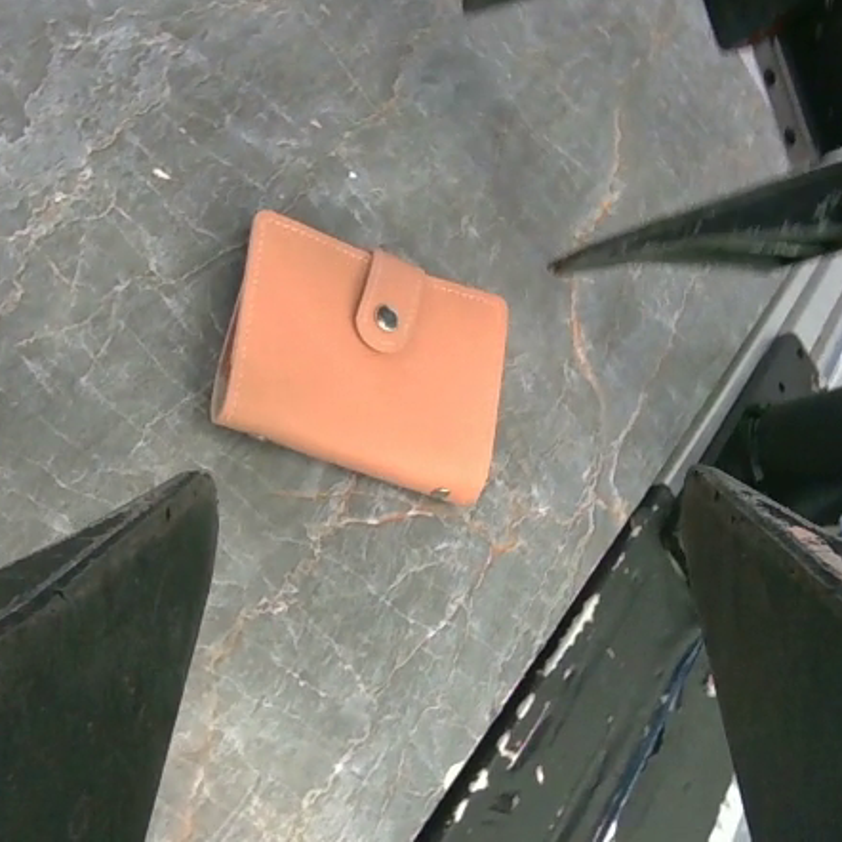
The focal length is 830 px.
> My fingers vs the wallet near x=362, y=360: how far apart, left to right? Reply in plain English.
The lateral move that lines the hand up with the wallet near x=362, y=360 is 3.0 centimeters left.
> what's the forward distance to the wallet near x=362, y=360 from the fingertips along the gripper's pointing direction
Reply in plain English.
The fingertips would draw even with the wallet near x=362, y=360 after a forward move of 10.7 centimeters.
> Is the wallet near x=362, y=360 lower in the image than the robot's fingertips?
No.
